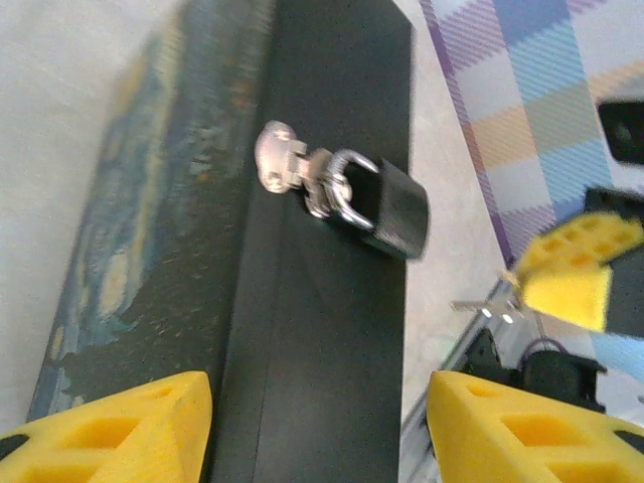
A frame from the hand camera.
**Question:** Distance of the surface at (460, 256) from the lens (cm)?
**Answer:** 57.3

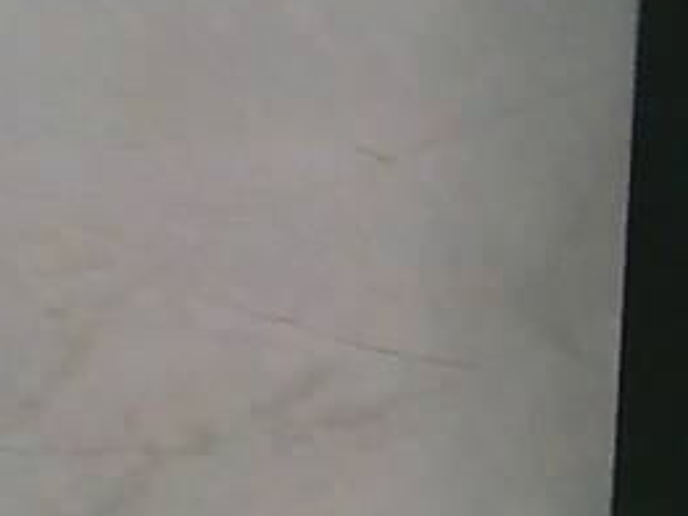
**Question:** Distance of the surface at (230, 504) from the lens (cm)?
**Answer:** 21.4

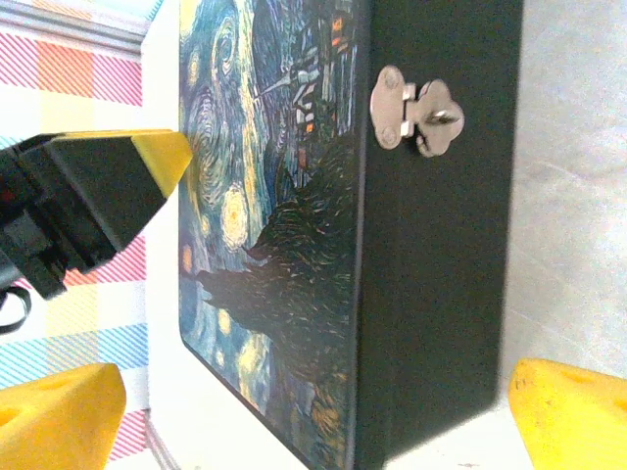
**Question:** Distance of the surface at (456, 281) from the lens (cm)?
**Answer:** 13.0

